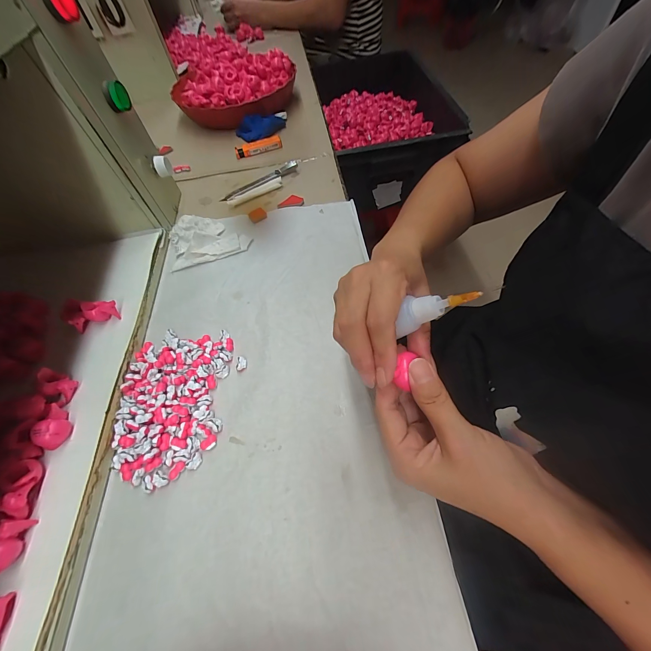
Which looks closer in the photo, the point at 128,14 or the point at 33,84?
the point at 33,84

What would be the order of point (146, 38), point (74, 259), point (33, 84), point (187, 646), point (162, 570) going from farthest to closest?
point (146, 38), point (74, 259), point (33, 84), point (162, 570), point (187, 646)

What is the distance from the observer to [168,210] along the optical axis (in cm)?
42.9

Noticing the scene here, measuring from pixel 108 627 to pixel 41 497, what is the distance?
11.1cm

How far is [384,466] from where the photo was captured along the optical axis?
0.789 feet

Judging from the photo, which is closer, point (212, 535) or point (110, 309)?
point (212, 535)

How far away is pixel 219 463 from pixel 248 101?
58.5 cm

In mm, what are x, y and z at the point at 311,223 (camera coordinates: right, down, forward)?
(-18, -140, 411)

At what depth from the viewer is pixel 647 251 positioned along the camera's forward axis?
18.2 centimetres

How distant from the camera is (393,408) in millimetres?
195

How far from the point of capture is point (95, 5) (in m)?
0.549

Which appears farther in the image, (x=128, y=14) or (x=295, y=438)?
(x=128, y=14)

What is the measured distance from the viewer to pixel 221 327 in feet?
1.086

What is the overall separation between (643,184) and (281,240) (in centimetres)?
33.4

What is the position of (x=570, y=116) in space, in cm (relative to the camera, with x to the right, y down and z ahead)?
(18.1, -15.5, 22.3)

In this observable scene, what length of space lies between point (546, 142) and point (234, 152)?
1.494 feet

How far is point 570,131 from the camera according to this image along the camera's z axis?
8.80 inches

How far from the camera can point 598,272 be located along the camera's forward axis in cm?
20.4

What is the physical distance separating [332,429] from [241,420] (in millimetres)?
84

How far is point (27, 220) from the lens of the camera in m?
0.358

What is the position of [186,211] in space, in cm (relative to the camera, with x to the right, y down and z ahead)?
(-21.6, -17.7, 46.8)

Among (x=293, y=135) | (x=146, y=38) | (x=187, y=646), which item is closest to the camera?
(x=187, y=646)

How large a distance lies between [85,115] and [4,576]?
391 millimetres
